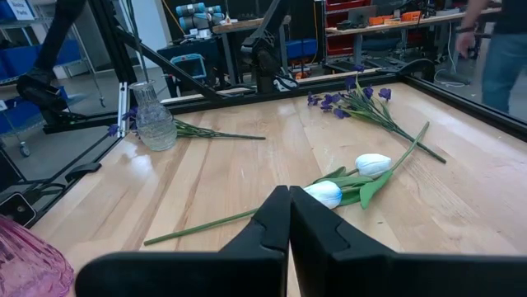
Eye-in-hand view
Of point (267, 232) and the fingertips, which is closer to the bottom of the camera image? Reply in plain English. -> Point (267, 232) is closer to the bottom edge than the fingertips.
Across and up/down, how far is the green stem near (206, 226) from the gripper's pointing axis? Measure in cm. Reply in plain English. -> It's 8.1 cm to the left and 14.5 cm down in the gripper's frame.
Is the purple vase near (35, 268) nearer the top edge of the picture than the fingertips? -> No.
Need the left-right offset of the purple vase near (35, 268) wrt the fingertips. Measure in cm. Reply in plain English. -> 22.7 cm to the left, more or less.
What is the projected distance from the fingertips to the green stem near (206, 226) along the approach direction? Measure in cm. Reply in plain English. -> Close to 17.3 cm.
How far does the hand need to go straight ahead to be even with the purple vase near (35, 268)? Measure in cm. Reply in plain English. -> It's 9.8 cm.
